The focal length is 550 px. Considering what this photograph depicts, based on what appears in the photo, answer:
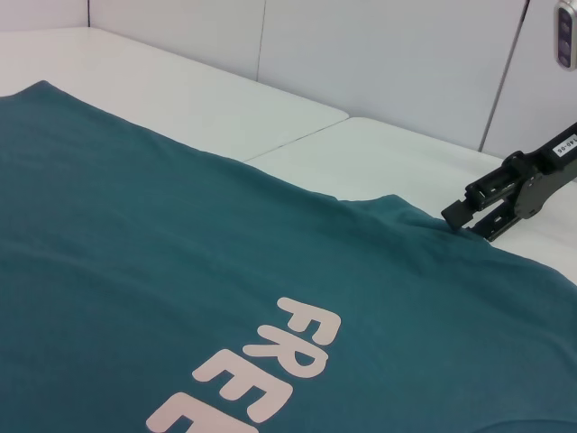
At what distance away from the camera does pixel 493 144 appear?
772 mm

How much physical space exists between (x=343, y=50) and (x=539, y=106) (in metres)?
0.290

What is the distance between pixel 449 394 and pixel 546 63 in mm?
534

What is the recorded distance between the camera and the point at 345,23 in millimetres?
824

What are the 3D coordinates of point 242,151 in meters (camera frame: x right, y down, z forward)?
(-0.047, -0.081, 0.646)

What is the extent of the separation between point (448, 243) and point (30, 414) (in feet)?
1.141

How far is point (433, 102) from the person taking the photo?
2.610 ft

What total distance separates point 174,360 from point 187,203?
0.664ft

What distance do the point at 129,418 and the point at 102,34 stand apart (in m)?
0.919

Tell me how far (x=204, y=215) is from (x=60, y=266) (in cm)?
13.5

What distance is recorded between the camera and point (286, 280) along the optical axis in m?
0.414

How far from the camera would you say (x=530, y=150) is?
74.9cm

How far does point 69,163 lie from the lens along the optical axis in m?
0.533

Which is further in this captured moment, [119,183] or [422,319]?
[119,183]

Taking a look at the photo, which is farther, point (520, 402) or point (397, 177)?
point (397, 177)

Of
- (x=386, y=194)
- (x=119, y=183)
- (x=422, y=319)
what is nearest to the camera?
(x=422, y=319)

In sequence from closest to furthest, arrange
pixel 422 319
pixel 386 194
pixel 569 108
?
1. pixel 422 319
2. pixel 386 194
3. pixel 569 108

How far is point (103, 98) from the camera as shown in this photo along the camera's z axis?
0.724 meters

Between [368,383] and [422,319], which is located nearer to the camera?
[368,383]

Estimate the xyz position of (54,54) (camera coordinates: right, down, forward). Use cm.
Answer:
(-35.8, -26.0, 87.1)

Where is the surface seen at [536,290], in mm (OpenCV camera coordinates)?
(201, 56, 438)

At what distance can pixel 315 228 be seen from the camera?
0.489 m

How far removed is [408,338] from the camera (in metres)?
0.376
